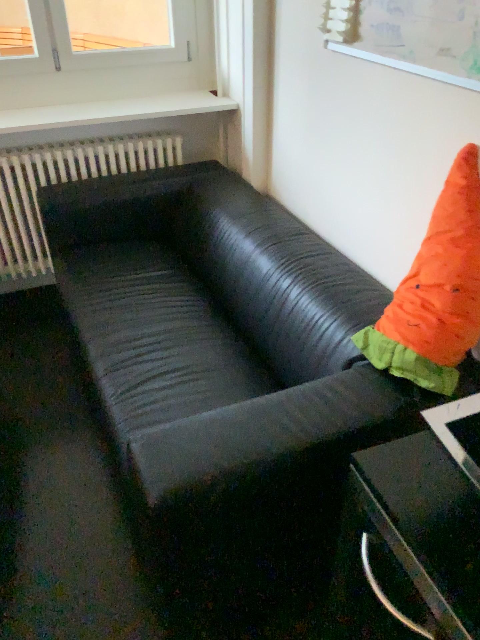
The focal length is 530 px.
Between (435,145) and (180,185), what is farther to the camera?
(180,185)

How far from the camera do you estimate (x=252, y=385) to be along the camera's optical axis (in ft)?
5.25

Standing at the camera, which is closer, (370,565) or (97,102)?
(370,565)

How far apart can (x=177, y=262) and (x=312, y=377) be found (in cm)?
98

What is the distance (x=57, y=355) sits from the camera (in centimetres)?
236

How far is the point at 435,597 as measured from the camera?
59cm

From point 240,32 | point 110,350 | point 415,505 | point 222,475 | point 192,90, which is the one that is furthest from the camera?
point 192,90

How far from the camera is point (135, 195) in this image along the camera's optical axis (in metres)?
2.33

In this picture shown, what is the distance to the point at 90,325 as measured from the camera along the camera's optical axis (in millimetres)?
1824

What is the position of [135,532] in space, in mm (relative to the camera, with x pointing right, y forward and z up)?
(-281, 1429, -592)

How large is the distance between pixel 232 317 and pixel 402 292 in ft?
2.49

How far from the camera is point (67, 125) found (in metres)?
2.27

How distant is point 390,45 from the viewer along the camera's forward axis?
1354mm

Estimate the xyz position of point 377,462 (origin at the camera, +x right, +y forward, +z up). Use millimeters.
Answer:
(187, 713, -201)

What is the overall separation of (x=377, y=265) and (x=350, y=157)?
35 cm

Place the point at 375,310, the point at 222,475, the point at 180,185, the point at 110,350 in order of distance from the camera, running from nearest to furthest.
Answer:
the point at 222,475
the point at 375,310
the point at 110,350
the point at 180,185

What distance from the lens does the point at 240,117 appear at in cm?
235

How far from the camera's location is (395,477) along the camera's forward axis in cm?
69

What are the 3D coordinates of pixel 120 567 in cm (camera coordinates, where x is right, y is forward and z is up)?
(-34, 153, -74)

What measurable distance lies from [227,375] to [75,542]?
68cm

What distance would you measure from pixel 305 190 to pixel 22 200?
54.3 inches

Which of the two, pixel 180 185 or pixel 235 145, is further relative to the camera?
pixel 235 145

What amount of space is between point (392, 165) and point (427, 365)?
2.00 ft
